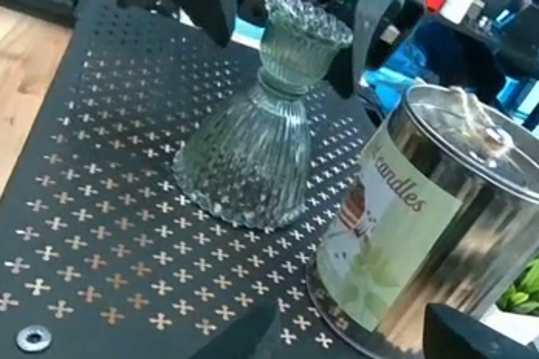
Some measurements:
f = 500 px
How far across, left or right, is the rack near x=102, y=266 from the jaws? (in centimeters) 8.8 to the left
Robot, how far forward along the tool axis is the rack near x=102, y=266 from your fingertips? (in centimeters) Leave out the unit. 7.2
